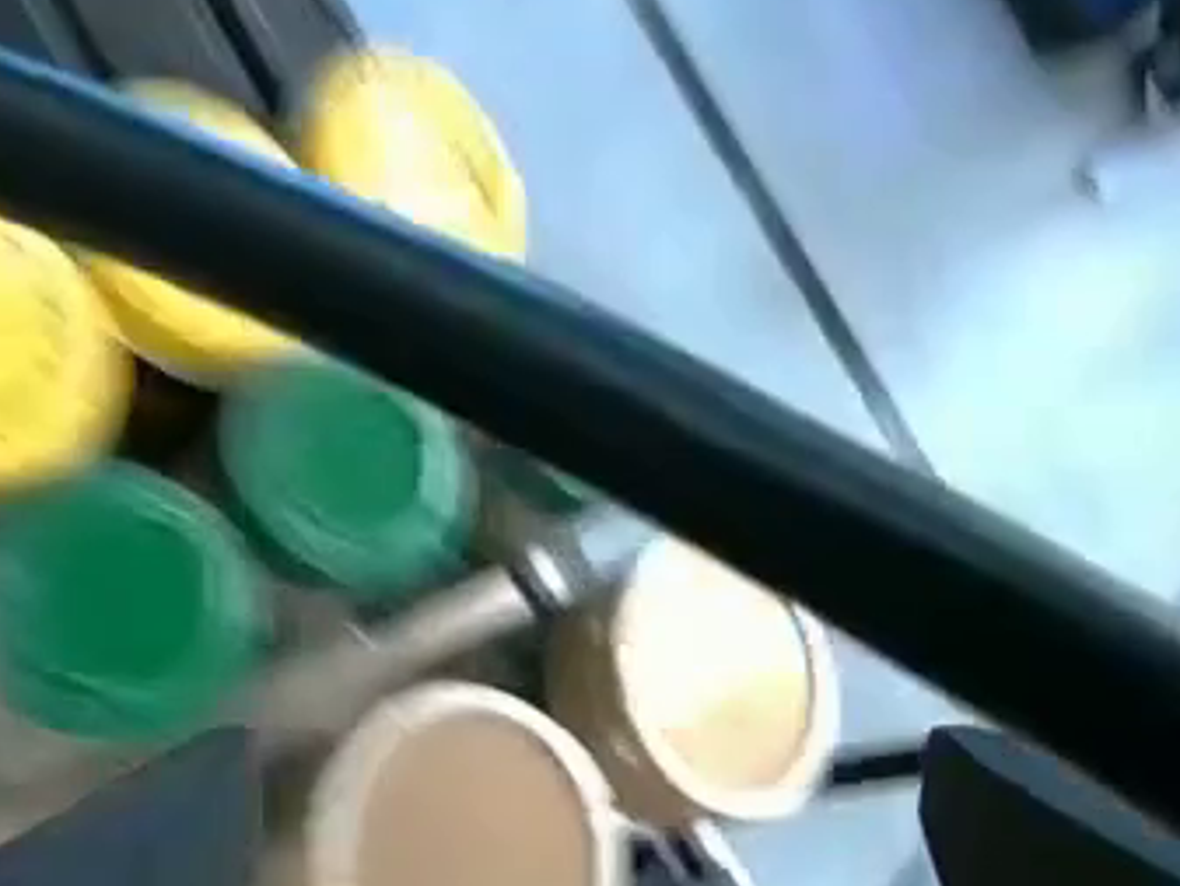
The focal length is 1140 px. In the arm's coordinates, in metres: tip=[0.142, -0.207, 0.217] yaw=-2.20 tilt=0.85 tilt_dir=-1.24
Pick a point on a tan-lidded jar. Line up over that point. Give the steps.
Tan-lidded jar: at (691, 663)
Going straight down, the gripper lands at: (281, 833)
Error right in the picture ≈ 0.084 m
Error up in the picture ≈ 0.036 m
Picture right, in the arm's axes = (cos(yaw), sin(yaw)) = (cos(-2.20), sin(-2.20)) = (-0.589, -0.808)
Picture up, in the arm's axes = (-sin(yaw), cos(yaw)) = (0.808, -0.589)
Move = error right * picture right + error up * picture up = 0.084 * (-0.589, -0.808) + 0.036 * (0.808, -0.589) = (-0.020, -0.089) m
Goal = tip + move = (0.142, -0.207) + (-0.020, -0.089) = (0.122, -0.296) m
Distance to move = sqrt((-0.020)^2 + (-0.089)^2) = 0.091 m
Lined up already (within 0.02 m)? 0.091 >= 0.02, so no
